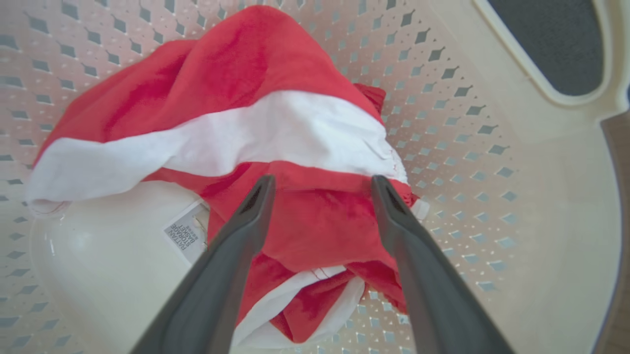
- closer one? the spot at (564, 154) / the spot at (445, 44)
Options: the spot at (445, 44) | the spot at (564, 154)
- the spot at (564, 154)
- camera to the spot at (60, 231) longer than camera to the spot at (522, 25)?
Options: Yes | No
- No
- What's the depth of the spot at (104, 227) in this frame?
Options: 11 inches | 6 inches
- 6 inches
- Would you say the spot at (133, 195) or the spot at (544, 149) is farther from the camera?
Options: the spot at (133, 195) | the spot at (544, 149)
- the spot at (133, 195)
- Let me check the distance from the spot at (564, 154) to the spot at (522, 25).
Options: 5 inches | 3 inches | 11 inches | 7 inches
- 7 inches
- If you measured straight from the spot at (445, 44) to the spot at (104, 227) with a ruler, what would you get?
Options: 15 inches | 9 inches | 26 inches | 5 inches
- 9 inches
